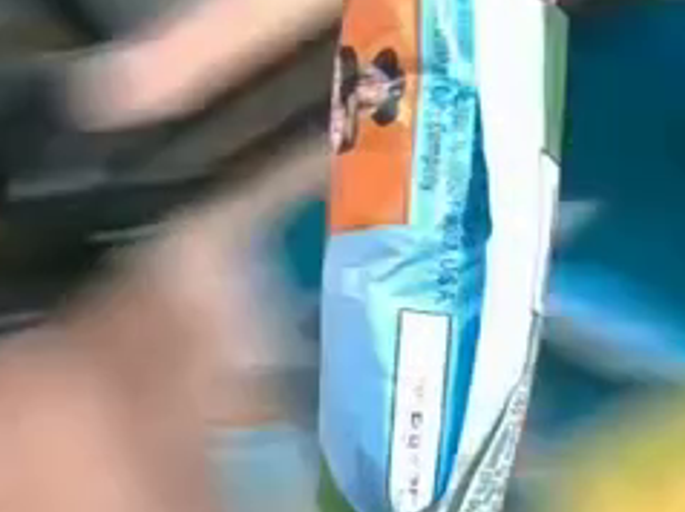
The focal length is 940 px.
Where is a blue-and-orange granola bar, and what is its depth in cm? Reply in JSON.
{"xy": [433, 197], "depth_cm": 10.4}
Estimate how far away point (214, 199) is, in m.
0.571
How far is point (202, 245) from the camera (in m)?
0.560
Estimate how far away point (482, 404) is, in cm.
10.8
